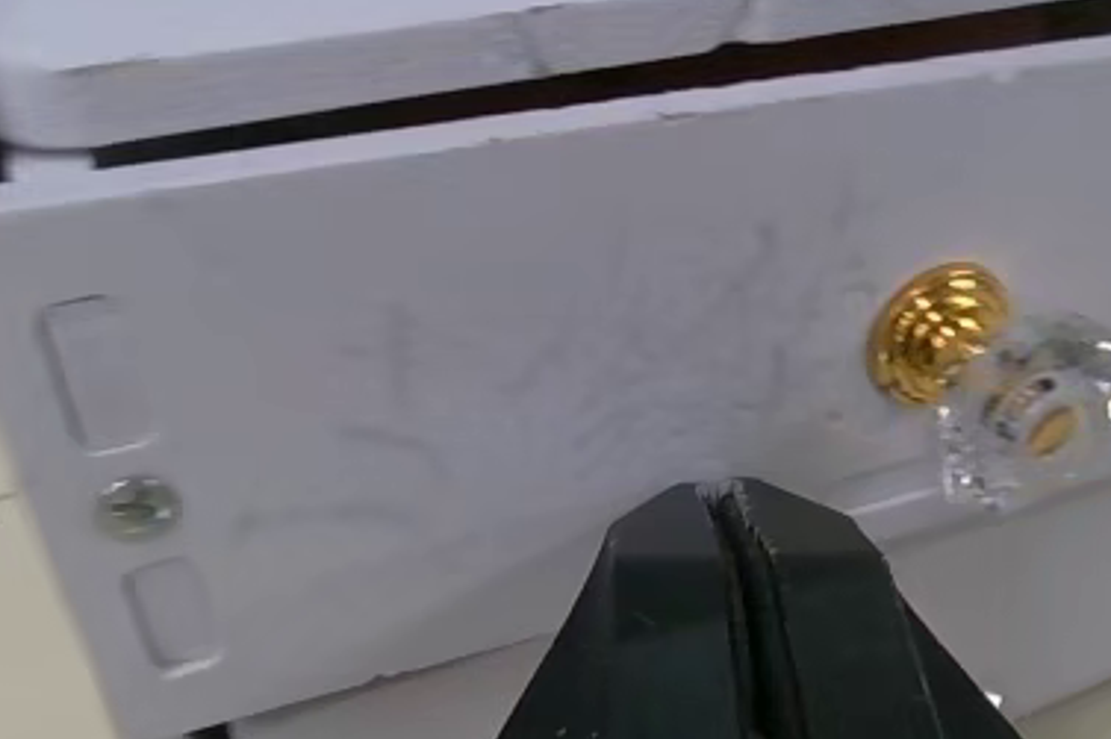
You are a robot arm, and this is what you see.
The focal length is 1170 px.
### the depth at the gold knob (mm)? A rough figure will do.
97

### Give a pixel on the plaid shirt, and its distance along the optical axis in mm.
plaid shirt not found

